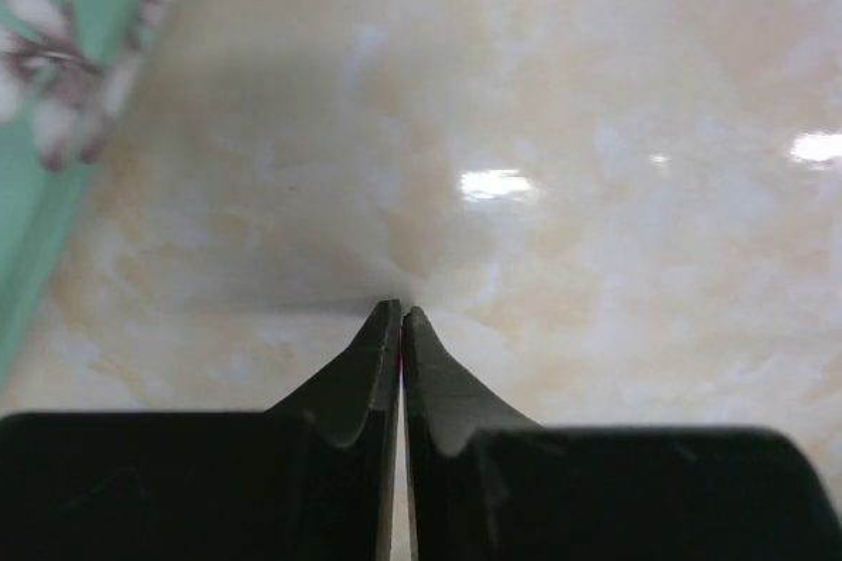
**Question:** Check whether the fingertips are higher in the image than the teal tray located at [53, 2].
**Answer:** no

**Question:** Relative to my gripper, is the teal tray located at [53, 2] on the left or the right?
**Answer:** left

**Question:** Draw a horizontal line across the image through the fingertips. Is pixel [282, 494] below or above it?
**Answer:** below

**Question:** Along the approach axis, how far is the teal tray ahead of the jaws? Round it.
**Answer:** 0.02 meters

